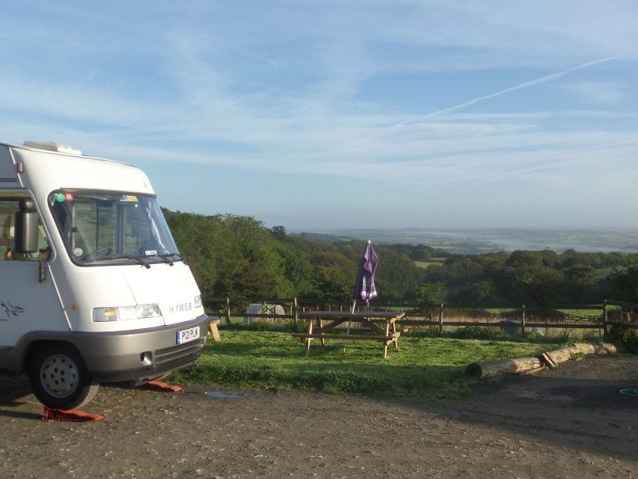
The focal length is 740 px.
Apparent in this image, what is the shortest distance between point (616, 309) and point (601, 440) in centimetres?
1031

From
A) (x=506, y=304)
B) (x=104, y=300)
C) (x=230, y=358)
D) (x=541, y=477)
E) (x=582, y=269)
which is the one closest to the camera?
(x=541, y=477)

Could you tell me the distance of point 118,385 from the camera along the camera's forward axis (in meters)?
7.78

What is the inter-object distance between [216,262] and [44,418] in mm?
50759

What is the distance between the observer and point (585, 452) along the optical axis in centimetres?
640

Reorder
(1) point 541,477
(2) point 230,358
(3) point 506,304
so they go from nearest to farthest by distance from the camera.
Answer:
(1) point 541,477, (2) point 230,358, (3) point 506,304

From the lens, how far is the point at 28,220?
7.15 m

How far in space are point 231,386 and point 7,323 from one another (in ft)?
9.21

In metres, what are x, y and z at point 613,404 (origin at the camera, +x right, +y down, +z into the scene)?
(3.40, 1.90, 8.50)

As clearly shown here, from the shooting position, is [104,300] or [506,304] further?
[506,304]

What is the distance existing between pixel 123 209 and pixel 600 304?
12.1 m

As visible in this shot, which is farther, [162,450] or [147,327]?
[147,327]

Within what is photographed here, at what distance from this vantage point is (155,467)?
5.74 metres

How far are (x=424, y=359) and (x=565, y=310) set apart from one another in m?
9.61

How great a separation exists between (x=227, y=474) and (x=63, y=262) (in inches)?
114

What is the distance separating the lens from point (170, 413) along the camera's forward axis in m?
7.61

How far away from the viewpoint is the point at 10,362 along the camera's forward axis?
24.4 feet

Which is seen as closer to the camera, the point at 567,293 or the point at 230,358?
the point at 230,358

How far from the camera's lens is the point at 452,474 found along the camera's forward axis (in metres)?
5.63

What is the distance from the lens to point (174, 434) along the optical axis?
6725 mm

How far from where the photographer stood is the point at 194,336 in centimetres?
817

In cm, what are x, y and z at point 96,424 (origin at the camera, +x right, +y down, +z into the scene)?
(-213, 177, 712)

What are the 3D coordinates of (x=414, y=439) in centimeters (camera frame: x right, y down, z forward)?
(86, 182, 670)
